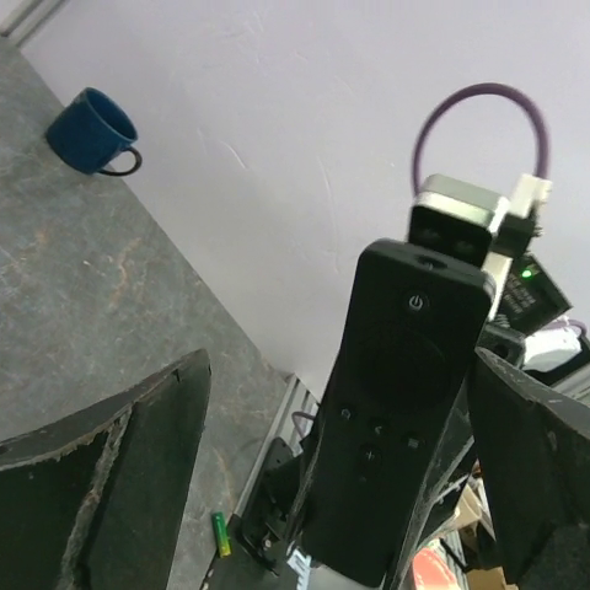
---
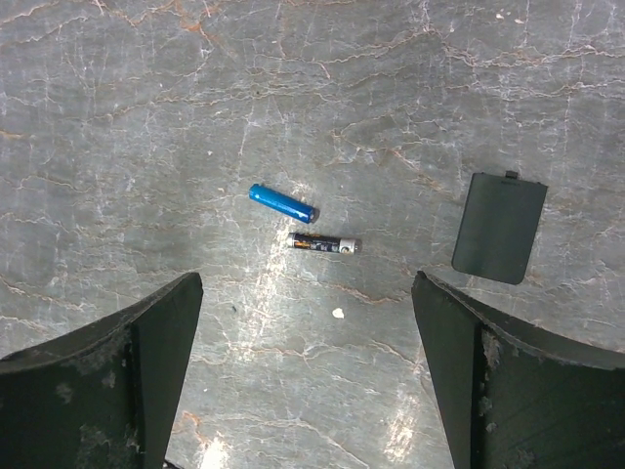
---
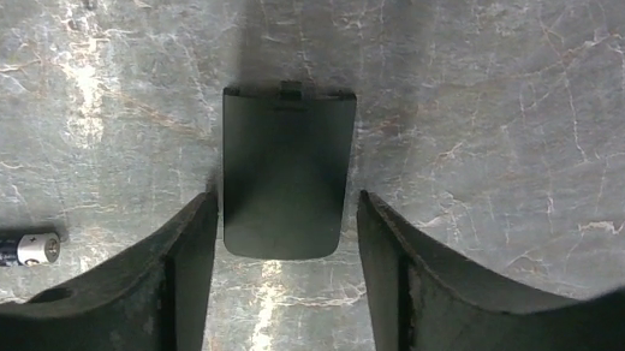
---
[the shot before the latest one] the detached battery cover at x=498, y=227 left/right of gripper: right
